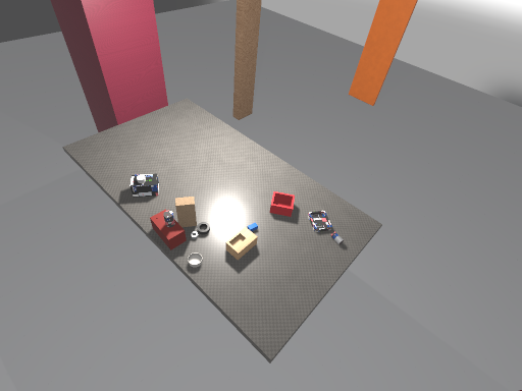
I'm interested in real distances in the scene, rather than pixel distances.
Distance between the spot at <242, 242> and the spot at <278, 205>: 0.25 m
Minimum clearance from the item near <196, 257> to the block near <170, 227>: 0.07 m
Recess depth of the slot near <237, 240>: 0.02 m
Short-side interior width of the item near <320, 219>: 0.07 m
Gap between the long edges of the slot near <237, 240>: 0.03 m
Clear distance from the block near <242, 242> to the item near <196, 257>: 0.10 m
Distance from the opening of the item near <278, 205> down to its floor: 0.04 m
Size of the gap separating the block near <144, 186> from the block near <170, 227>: 0.15 m
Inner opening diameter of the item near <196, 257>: 0.05 m
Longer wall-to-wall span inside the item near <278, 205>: 0.08 m
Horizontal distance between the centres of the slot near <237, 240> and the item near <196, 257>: 0.17 m
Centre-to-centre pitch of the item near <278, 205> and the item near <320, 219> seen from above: 0.18 m
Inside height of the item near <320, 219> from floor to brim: 0.01 m
